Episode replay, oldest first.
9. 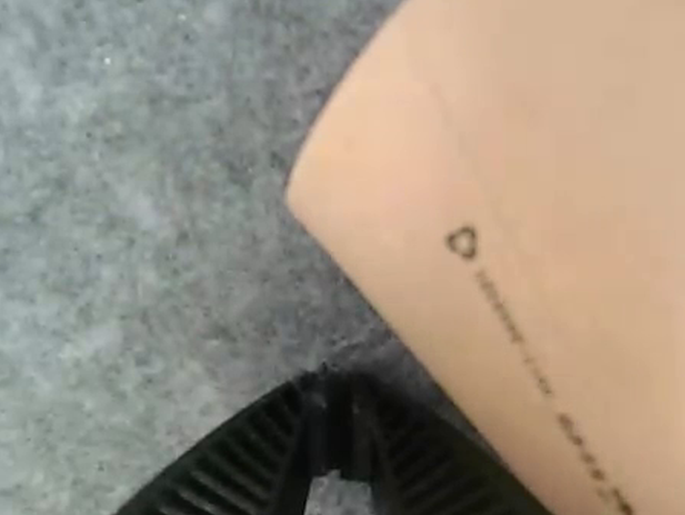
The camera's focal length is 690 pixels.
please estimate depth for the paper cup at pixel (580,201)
About 79 mm.

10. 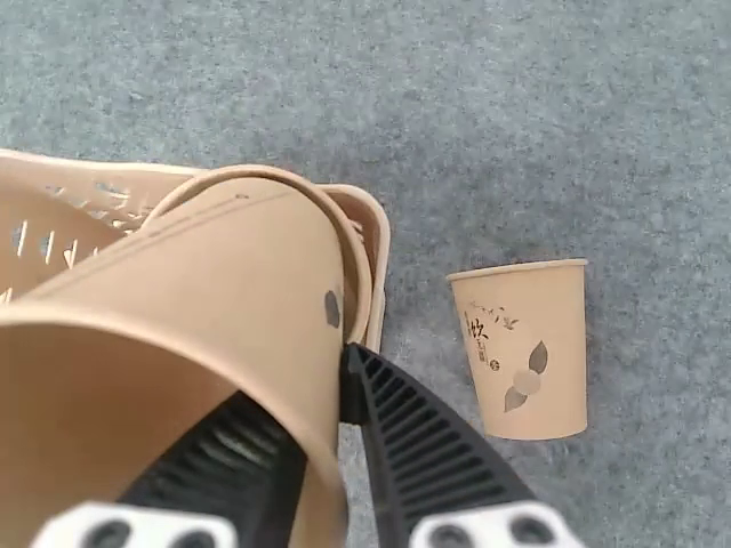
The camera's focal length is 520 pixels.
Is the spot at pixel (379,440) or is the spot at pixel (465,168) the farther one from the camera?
The spot at pixel (465,168).

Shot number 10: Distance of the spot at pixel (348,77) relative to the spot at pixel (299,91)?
About 35 mm.

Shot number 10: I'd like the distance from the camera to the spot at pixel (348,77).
About 356 mm.

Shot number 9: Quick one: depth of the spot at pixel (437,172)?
About 86 mm.

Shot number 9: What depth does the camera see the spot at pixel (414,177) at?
About 88 mm.

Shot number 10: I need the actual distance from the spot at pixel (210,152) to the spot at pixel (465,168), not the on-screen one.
About 171 mm.

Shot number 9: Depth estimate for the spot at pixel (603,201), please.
About 78 mm.

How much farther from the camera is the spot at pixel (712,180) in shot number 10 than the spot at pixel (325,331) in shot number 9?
198 mm.

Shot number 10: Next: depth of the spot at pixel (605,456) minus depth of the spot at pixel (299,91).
About -59 mm.

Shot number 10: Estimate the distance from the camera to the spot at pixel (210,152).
About 353 mm.

